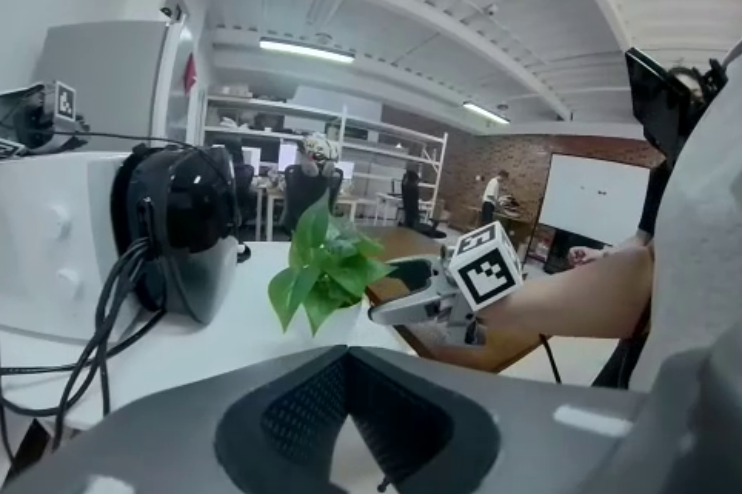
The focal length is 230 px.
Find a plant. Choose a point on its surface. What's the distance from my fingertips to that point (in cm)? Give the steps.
Where the fingertips would meet: at (361, 341), depth ~ 11.0 cm
Plant: at (331, 268), depth ~ 27.1 cm
Forward = object depth - fingertip depth = 27.1 - 11.0 = 16.1 cm
Right of the fingertips ~ -2.5 cm
Down from the fingertips ~ -1.3 cm
Straight-line distance = sqrt(forward**2 + right**2 + down**2) = sqrt(16.1**2 + (-2.5)**2 + (-1.3)**2) = 16.3 cm
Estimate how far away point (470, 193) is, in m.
5.04
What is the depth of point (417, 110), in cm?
409.0
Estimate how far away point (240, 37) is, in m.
2.56
